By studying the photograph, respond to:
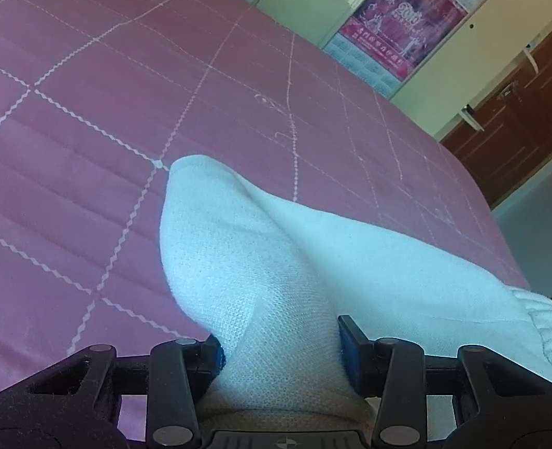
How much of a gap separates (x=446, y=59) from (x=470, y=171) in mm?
1190

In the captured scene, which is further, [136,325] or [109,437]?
[136,325]

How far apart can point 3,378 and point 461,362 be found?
23.1 cm

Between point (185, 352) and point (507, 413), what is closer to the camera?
point (507, 413)

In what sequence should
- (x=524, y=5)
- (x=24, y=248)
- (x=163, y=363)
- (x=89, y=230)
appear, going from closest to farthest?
(x=163, y=363) < (x=24, y=248) < (x=89, y=230) < (x=524, y=5)

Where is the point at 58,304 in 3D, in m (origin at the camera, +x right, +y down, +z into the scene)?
(-0.145, 0.052, 0.226)

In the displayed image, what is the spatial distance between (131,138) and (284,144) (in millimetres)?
227

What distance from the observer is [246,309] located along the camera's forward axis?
0.13 m

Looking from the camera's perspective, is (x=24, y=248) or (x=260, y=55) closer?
(x=24, y=248)

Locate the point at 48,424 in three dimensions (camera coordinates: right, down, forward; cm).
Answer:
(-4.3, 3.7, 5.7)

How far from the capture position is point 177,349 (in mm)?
98

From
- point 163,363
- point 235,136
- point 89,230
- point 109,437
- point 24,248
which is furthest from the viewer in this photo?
point 235,136

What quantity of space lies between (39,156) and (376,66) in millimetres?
1618

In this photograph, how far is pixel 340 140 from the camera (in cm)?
68.4

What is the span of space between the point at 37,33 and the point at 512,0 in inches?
71.89

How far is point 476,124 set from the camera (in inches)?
75.55

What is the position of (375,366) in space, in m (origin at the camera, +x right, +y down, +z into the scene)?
(0.029, 0.041, 0.105)

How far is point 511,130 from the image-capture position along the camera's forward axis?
88.25 inches

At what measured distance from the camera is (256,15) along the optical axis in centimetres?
95.4

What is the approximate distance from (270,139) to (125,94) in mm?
199

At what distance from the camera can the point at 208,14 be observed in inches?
28.75

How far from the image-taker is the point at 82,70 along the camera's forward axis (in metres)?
0.36

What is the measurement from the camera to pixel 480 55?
4.971ft
